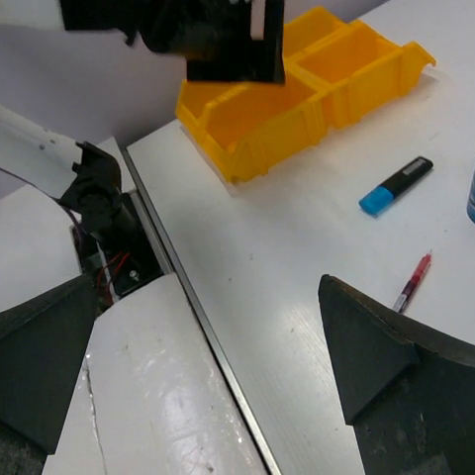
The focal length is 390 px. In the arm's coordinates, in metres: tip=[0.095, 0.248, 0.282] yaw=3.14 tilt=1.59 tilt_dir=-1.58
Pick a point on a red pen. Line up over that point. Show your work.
Red pen: at (423, 267)
Going straight down, the gripper lands at: (319, 445)
Gap right in the image ≈ 0.134 m
Gap up in the image ≈ 0.156 m
Image right, in the arm's axes = (cos(yaw), sin(yaw)) = (cos(3.14), sin(3.14)) = (-1.000, 0.002)
Image up, in the arm's axes = (-sin(yaw), cos(yaw)) = (-0.002, -1.000)
Move = gap right * image right + gap up * image up = 0.134 * (-1.000, 0.002) + 0.156 * (-0.002, -1.000) = (-0.134, -0.156) m
Goal = tip + move = (0.095, 0.248) + (-0.134, -0.156) = (-0.039, 0.092) m
Length of the move = sqrt((-0.134)^2 + (-0.156)^2) = 0.206 m
Lined up before moving (within 0.02 m)? 0.206 >= 0.02, so no
